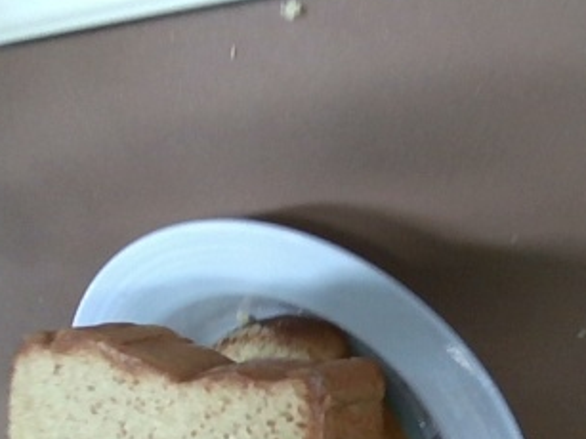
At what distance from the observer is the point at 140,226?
32.6cm

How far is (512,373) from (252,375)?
139 mm

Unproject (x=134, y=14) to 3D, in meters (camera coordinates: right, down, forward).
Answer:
(-0.059, -0.076, 0.292)

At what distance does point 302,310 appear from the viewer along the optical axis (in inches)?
10.45

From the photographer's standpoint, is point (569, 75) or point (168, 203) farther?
point (168, 203)

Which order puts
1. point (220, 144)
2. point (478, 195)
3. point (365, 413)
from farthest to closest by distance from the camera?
1. point (220, 144)
2. point (478, 195)
3. point (365, 413)

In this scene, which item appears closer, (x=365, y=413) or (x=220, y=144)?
(x=365, y=413)

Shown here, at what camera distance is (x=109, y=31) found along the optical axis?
0.305 m

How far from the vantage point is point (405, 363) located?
0.247m

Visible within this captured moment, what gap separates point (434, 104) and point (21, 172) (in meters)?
0.200

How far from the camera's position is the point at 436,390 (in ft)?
0.800

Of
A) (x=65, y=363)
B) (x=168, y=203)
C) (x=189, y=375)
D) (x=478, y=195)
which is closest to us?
(x=189, y=375)

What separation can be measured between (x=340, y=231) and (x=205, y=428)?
131 millimetres

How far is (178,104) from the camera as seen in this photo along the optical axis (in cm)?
29.8

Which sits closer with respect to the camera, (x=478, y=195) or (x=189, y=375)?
(x=189, y=375)

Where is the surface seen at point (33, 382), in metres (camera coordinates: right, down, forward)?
(-0.072, 0.045, 0.205)

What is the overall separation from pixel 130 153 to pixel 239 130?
56 mm

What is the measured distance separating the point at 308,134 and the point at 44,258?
0.523ft

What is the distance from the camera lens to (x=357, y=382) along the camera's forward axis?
14.6 cm

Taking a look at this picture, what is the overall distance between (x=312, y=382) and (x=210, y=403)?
2.8 centimetres

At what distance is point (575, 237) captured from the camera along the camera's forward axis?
23.5cm

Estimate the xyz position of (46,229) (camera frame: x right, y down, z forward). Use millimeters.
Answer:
(-114, 6, 355)

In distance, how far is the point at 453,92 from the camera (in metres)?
0.243
